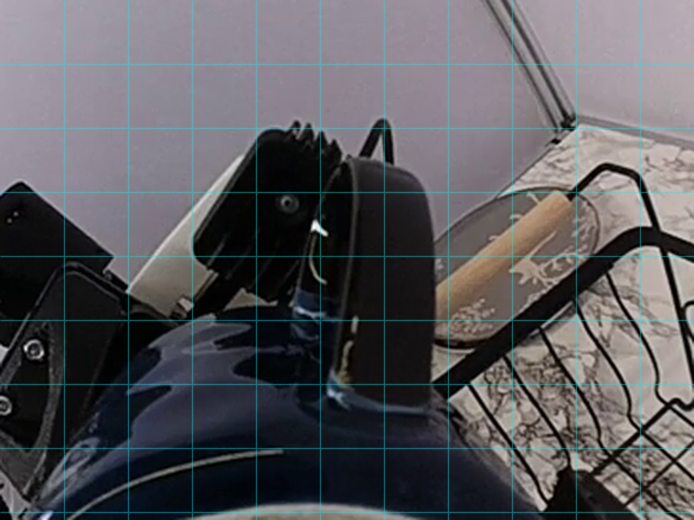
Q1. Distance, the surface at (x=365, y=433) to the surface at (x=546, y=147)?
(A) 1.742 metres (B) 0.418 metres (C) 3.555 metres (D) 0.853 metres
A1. D

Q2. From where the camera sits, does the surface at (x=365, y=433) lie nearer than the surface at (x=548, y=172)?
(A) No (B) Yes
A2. B

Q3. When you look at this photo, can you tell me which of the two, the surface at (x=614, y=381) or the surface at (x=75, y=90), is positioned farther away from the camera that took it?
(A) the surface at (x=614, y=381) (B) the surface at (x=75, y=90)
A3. B

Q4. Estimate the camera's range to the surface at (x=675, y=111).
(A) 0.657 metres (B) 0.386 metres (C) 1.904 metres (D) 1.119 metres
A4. A

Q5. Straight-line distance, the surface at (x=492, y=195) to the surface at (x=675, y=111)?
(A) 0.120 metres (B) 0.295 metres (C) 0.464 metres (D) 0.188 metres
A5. B

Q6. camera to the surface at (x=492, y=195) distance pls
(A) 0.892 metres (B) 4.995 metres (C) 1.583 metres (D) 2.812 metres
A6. A

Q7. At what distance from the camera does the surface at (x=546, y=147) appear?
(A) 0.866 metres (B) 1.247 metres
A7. A

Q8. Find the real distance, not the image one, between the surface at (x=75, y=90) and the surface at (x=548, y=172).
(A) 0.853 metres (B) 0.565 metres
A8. B

